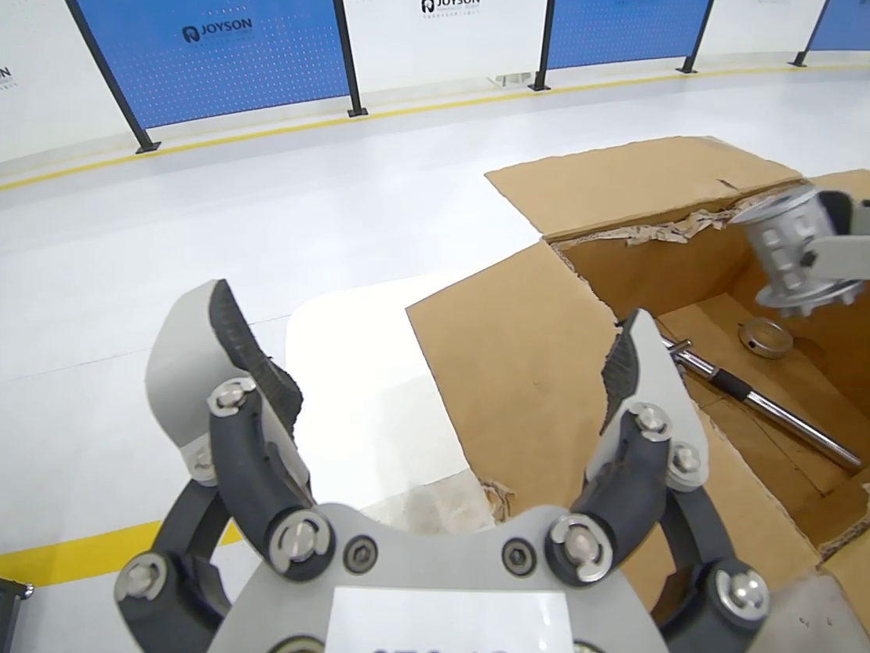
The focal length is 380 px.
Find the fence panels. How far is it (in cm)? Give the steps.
Location: (205, 51)
Edges: (94, 40), (333, 0)
Apparent size = √((333 - 94)² + (40 - 0)²) = 242 px
Actual size ≈ 139.1 cm
Distance = focal length × actual size / apparent size = 380 × 139.1 / 242 = 218.4 cm
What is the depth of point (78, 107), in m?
2.174
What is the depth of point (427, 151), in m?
2.218
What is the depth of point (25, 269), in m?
1.562
